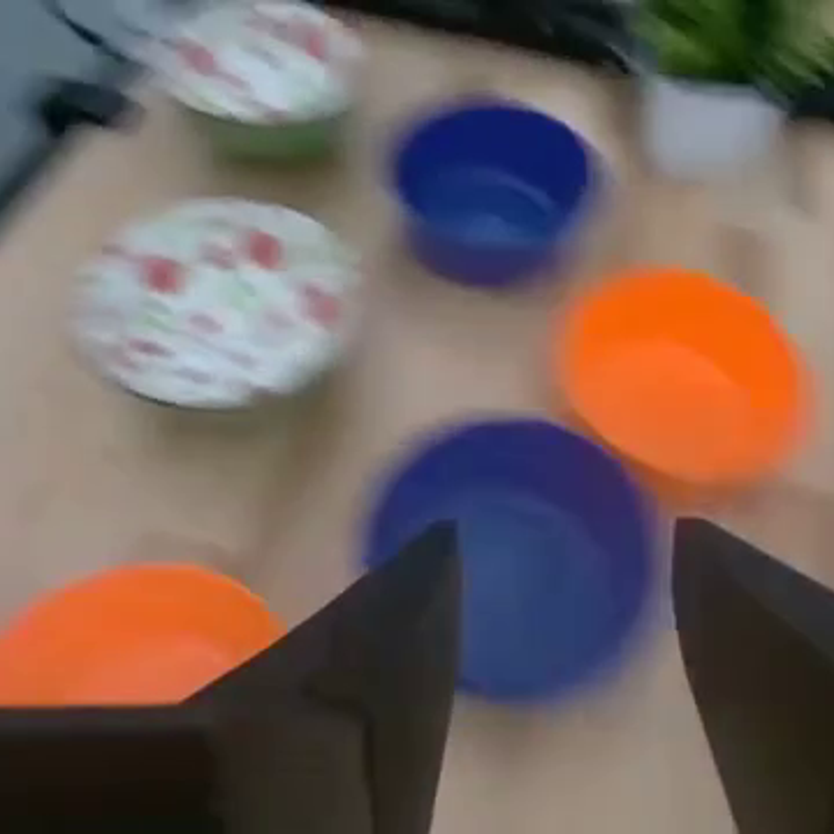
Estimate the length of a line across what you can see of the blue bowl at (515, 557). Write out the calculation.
Physical span ≈ 11.4 cm
Edge pixels: (432, 438), (611, 666)
Span in pixels = √((611 - 432)² + (666 - 438)²) = 290 px
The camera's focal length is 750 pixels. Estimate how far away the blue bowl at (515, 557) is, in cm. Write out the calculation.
Depth = focal length × physical span / span in pixels = 750 × 11.4 / 290 = 29.5 cm
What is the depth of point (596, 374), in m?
0.382
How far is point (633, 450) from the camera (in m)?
0.353
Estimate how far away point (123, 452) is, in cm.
33.4
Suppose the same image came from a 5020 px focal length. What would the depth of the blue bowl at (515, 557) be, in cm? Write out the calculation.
Depth = focal length × physical span / span in pixels = 5020 × 11.4 / 290 = 197.3 cm
